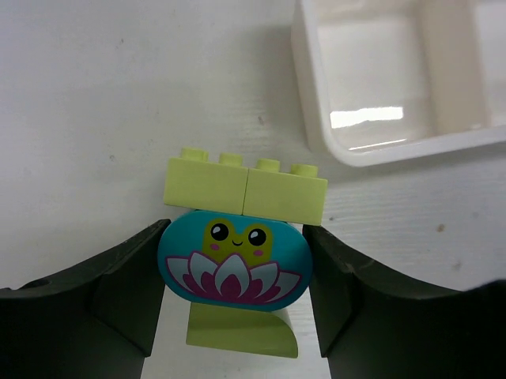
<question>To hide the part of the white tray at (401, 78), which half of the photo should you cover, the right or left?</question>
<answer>right</answer>
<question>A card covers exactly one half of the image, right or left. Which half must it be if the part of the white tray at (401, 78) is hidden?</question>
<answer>right</answer>
